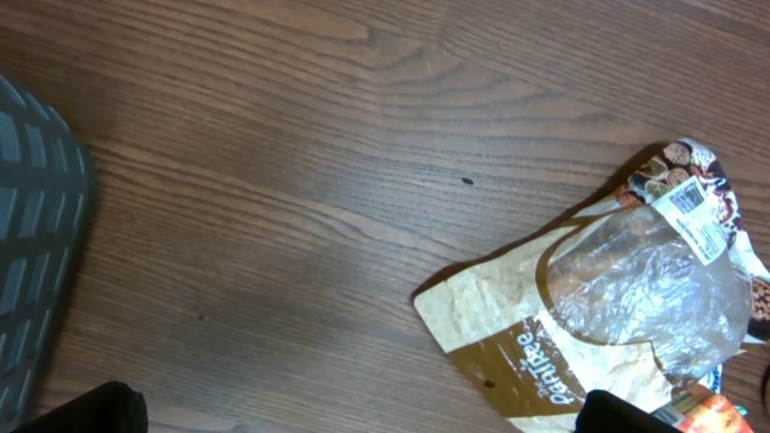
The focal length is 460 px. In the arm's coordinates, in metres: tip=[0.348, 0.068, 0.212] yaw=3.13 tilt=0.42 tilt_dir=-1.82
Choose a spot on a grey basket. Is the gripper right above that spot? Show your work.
Grey basket: at (0, 169)
Going straight down, the gripper lands at: (324, 281)
Gap right in the image: about -0.134 m
Gap up in the image: about 0.059 m
Image right, in the arm's axes = (cos(yaw), sin(yaw)) = (cos(3.13), sin(3.13)) = (-1.000, 0.012)
Image up, in the arm's axes = (-sin(yaw), cos(yaw)) = (-0.012, -1.000)
Move = gap right * image right + gap up * image up = -0.134 * (-1.000, 0.012) + 0.059 * (-0.012, -1.000) = (0.133, -0.061) m
New position = tip + move = (0.348, 0.068) + (0.133, -0.061) = (0.481, 0.007) m
Distance to move = sqrt(0.133^2 + (-0.061)^2) = 0.146 m
Lined up (within 0.02 m)? 0.146 >= 0.02, so no
